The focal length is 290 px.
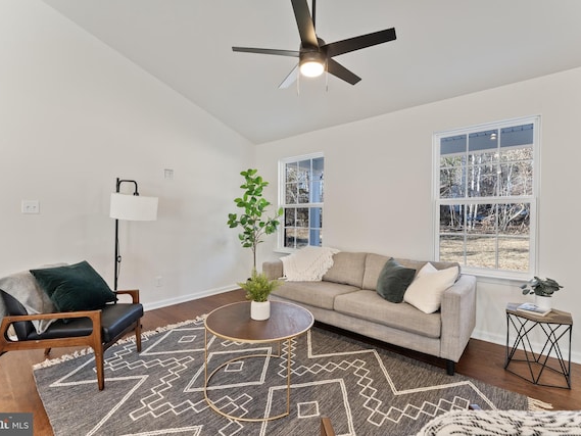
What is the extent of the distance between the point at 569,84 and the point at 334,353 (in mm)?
3125

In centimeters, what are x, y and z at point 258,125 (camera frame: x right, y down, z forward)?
(-49, -145, 457)

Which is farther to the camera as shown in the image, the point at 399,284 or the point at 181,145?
the point at 181,145

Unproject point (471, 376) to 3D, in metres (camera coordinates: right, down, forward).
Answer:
(1.43, 1.25, 2.32)

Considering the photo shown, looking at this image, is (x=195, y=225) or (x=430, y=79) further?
(x=195, y=225)

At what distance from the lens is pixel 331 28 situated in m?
2.59

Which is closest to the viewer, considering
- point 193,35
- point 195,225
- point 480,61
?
point 480,61

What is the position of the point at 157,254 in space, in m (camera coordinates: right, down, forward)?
(-1.82, 0.50, 3.99)

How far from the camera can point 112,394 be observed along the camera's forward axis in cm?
204

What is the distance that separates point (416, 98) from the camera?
325 cm

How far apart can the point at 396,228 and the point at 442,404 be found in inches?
77.1

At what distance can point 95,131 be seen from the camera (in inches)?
135

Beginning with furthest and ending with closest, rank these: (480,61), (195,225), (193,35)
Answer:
(195,225), (193,35), (480,61)

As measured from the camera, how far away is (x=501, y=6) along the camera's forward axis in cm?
210

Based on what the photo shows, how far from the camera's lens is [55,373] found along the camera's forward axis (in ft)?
7.59

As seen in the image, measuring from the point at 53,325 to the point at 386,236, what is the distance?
3340 mm

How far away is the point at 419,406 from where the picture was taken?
75.9 inches

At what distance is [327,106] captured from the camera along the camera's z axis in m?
3.73

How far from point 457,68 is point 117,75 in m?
3.80

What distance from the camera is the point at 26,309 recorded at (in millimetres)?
2173

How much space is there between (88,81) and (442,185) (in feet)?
13.8

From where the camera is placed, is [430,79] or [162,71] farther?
[162,71]

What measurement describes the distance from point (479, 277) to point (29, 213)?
467cm
